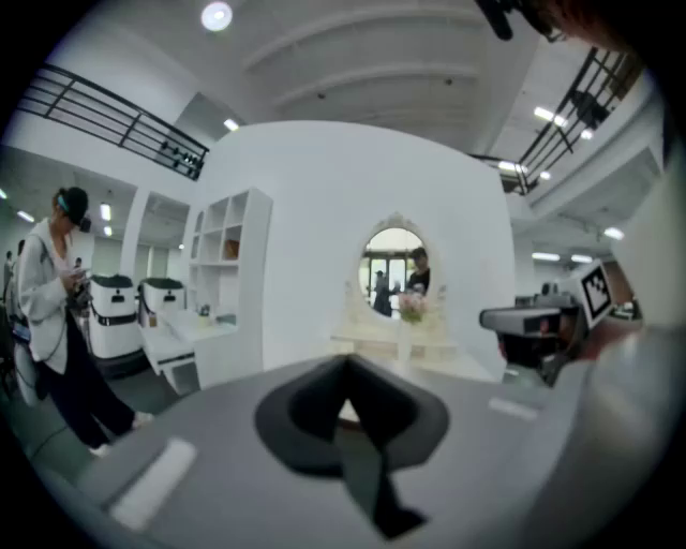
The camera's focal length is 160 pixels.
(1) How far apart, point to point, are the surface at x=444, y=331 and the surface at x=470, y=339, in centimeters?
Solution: 18.7
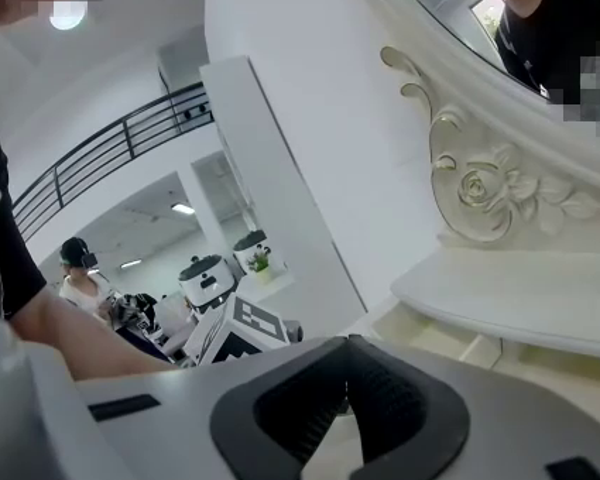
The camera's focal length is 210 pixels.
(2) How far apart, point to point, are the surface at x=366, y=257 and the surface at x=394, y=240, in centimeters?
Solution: 23.5
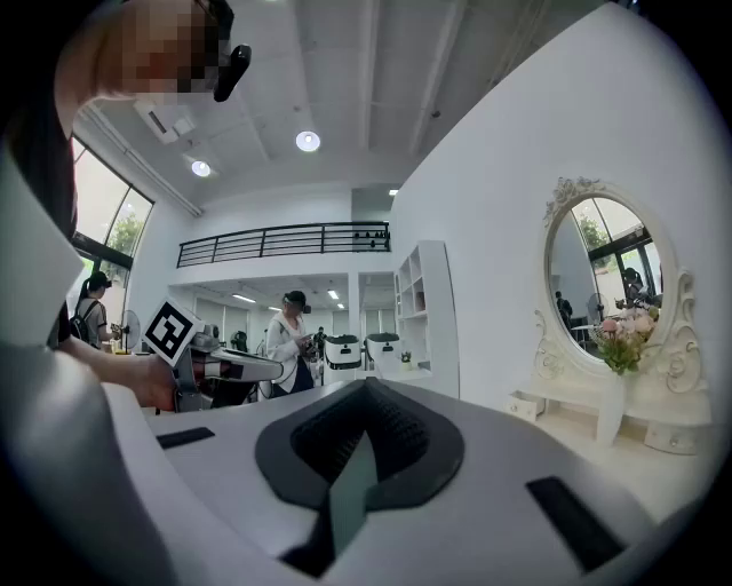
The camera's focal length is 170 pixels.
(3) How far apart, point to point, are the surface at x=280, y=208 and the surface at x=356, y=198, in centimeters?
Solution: 197.3
